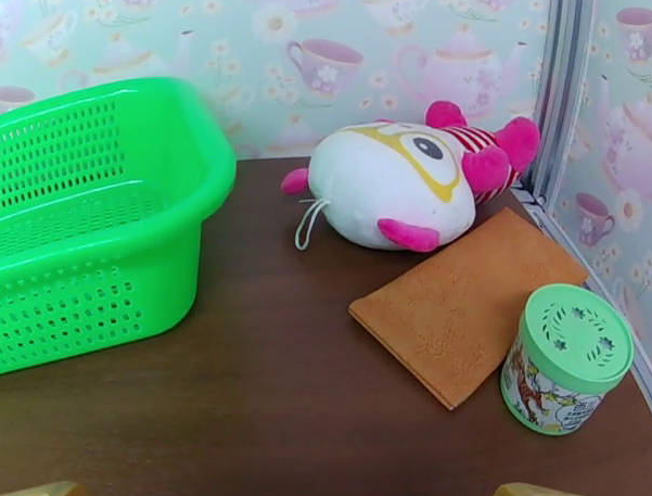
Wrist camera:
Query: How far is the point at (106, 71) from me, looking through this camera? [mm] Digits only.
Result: 365
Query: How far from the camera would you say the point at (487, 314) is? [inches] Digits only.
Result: 10.3
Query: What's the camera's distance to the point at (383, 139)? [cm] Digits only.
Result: 28.5
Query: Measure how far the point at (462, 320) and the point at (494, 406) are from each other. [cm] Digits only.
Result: 5.6
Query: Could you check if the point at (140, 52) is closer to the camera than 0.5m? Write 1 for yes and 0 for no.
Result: 1
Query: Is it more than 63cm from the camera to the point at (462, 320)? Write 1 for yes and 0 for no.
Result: 0
